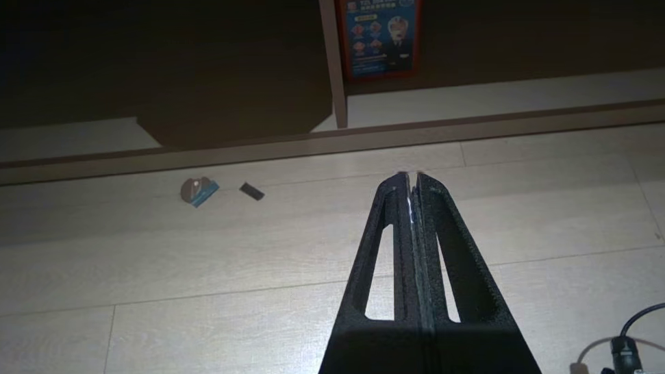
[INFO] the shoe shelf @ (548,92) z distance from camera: 78.5 centimetres.
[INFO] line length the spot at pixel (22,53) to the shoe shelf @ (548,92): 101.0 centimetres.
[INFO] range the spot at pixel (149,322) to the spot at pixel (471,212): 56.0 centimetres.
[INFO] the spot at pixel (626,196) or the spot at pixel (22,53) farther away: The spot at pixel (22,53).
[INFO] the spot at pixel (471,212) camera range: 76.1 centimetres.
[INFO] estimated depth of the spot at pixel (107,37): 93.9 centimetres.
